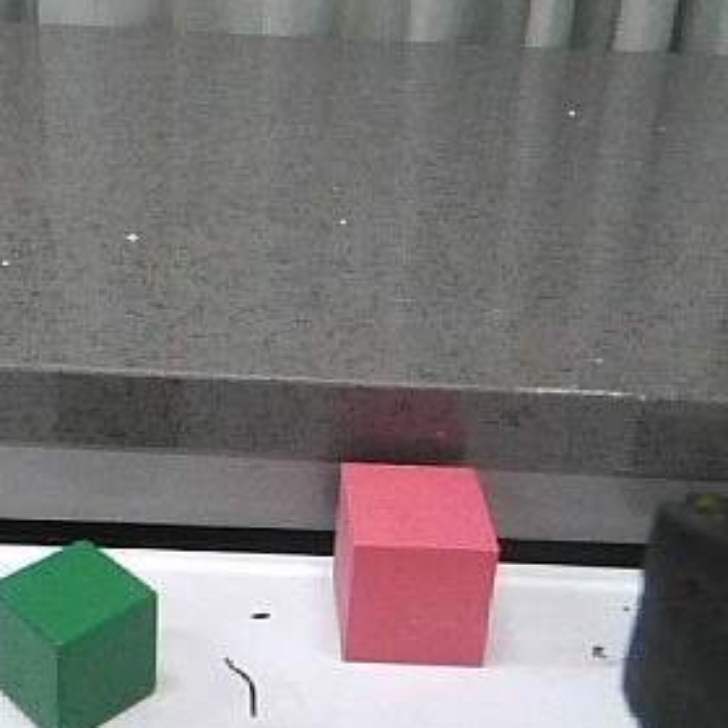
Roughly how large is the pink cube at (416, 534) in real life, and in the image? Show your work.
Real size: about 8.1 cm
Opposite edges: (411, 660), (420, 465)
Size in pixels = sqrt((420 - 411)^2 + (660 - 465)^2) = 195 px
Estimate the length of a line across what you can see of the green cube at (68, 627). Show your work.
Real size: about 6.5 cm
Opposite edges: (33, 566), (118, 712)
Size in pixels = sqrt((118 - 33)^2 + (712 - 566)^2) = 169 px
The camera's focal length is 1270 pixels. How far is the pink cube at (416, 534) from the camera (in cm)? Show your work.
Distance = focal length * real size / size in pixels = 1270 * 8.1 / 195 = 52.8 cm
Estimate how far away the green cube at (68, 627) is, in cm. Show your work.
Distance = focal length * real size / size in pixels = 1270 * 6.5 / 169 = 48.8 cm
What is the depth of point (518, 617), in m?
0.566
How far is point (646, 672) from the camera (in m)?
0.101
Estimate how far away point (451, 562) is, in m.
0.512
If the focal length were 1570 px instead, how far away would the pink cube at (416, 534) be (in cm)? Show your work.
Distance = focal length * real size / size in pixels = 1570 * 8.1 / 195 = 65.2 cm
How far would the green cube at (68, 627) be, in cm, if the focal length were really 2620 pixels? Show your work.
Distance = focal length * real size / size in pixels = 2620 * 6.5 / 169 = 100.8 cm
